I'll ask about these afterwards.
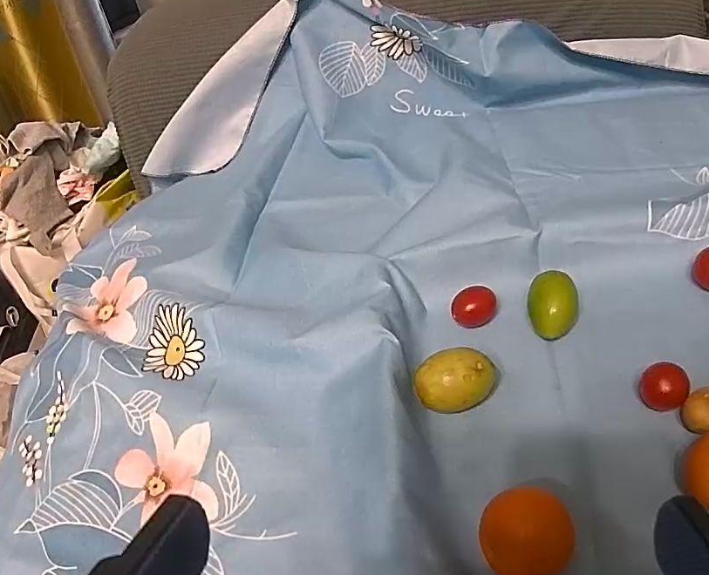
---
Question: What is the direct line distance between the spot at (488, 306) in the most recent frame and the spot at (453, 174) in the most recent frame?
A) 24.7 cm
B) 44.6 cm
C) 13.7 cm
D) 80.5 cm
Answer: C

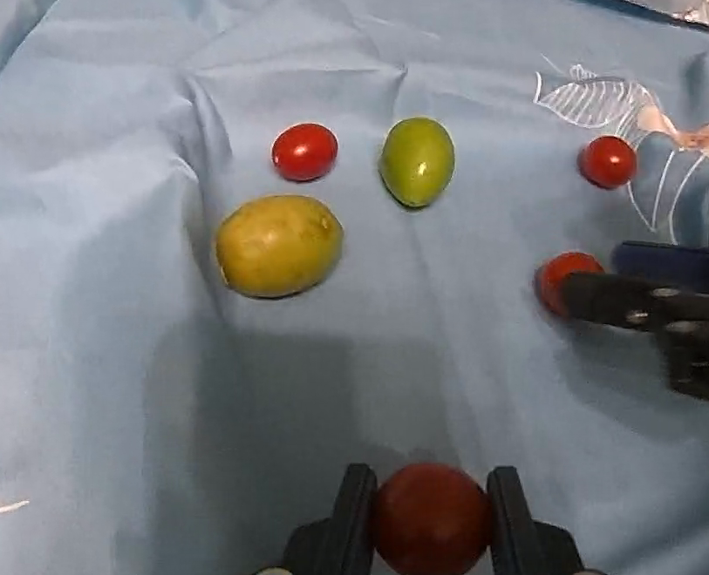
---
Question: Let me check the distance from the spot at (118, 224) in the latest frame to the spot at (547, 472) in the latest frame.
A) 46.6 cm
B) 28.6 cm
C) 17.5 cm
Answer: C

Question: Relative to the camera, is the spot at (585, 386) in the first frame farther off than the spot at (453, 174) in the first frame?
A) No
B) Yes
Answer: A

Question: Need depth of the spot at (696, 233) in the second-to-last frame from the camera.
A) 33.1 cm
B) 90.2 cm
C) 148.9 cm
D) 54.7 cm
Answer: A

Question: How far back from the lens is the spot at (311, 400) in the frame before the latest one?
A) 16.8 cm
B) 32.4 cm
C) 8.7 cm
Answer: B

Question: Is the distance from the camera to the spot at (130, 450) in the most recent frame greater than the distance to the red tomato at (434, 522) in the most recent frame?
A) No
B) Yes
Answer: B

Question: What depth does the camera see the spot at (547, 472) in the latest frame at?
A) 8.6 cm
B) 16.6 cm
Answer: B

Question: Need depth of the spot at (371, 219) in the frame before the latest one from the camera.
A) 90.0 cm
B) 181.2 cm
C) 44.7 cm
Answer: C

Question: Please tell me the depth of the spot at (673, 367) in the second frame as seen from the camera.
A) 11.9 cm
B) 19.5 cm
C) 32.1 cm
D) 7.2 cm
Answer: A

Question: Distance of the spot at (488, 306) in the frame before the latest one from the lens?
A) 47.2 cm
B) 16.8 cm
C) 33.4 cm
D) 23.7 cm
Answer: C

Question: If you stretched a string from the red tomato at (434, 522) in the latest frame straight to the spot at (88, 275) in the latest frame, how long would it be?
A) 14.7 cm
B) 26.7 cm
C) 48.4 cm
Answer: A

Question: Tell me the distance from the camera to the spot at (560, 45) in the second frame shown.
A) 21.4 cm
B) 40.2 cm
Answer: B

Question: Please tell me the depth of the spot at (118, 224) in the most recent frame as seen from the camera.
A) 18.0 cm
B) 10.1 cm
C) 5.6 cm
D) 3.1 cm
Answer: A

